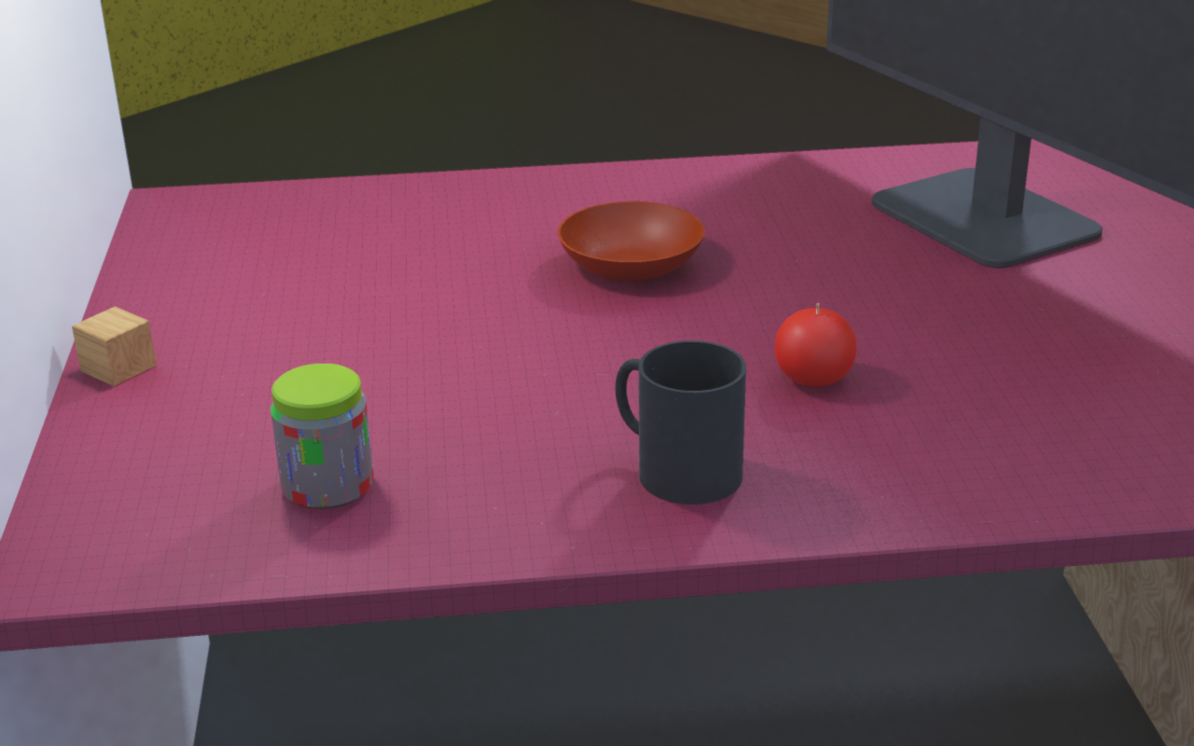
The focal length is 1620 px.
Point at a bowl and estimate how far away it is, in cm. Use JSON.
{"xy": [631, 239], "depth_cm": 176.1}
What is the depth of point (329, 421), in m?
1.290
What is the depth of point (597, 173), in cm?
194.9
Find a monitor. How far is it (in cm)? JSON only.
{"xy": [1040, 89], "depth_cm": 167.9}
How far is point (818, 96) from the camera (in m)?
4.200
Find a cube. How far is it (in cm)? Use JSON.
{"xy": [114, 346], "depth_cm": 150.0}
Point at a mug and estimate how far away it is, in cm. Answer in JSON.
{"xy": [687, 422], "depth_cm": 129.0}
